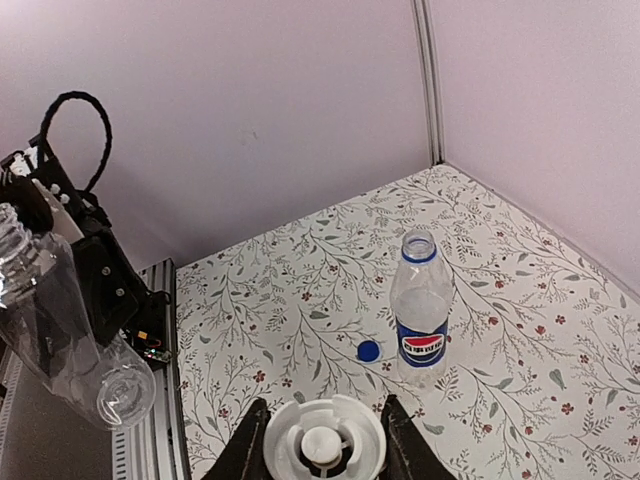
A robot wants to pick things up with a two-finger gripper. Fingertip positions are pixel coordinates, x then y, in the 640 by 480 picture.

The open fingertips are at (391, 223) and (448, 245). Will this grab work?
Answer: No

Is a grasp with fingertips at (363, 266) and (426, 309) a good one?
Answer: No

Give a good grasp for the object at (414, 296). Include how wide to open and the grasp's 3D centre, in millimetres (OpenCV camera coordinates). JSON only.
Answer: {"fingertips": [[386, 252], [453, 291]], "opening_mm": 79, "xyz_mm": [86, 29, 293]}

